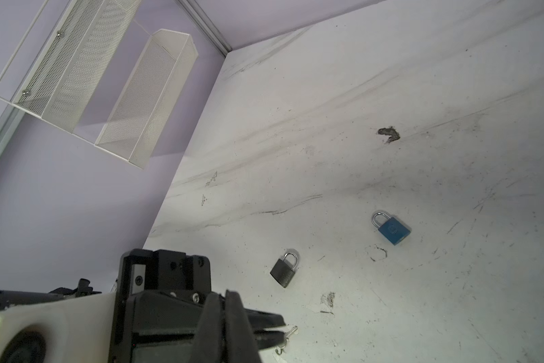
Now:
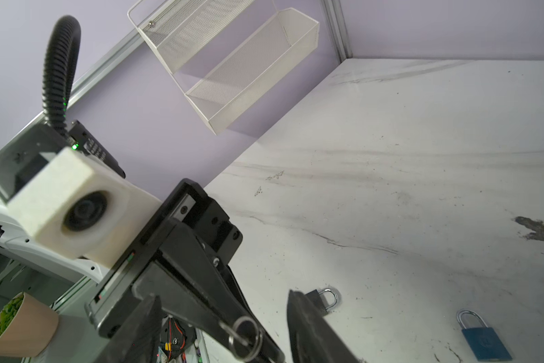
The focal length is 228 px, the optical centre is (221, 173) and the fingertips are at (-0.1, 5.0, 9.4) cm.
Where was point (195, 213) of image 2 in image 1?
[152, 273]
